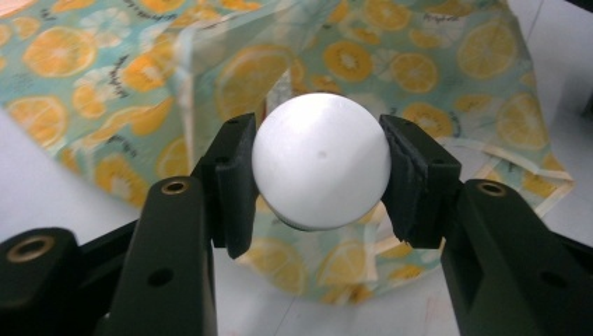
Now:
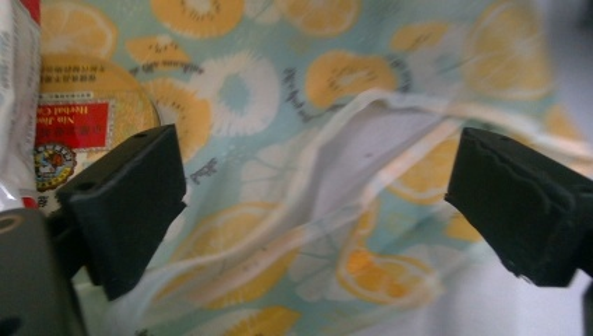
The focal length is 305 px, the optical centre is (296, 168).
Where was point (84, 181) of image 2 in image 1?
on the gripper
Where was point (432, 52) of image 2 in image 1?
[477, 114]
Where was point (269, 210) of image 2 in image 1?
hidden
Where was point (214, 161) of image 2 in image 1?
hidden
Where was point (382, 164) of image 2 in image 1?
hidden
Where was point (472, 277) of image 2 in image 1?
hidden
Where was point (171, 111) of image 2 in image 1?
hidden
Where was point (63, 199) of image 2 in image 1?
on the gripper
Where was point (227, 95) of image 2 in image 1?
hidden
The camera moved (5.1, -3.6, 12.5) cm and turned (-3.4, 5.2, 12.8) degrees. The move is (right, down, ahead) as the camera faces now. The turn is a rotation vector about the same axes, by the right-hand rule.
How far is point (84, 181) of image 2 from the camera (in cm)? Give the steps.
Match in image 1: it moves with the camera, so can't triangulate
Depth ≈ 6.1 cm
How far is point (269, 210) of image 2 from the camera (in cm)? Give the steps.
Match in image 1: hidden, so can't triangulate
Depth ≈ 12.8 cm
